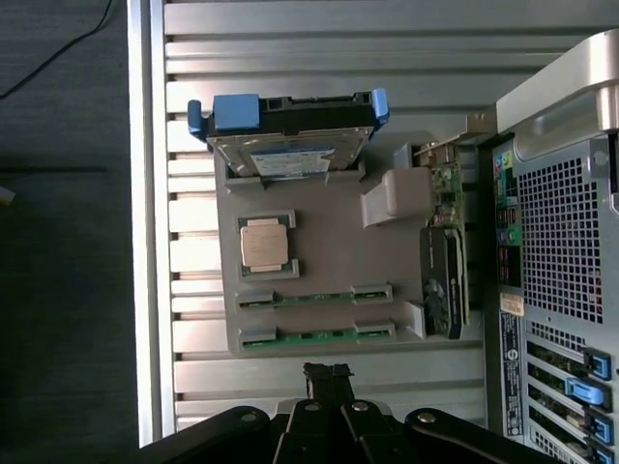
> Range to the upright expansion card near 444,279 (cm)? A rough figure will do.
approximately 31 centimeters
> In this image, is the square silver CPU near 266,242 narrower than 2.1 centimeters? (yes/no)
no
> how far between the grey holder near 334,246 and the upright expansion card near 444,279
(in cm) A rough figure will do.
approximately 11 centimeters
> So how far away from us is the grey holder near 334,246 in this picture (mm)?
approximately 374 millimeters
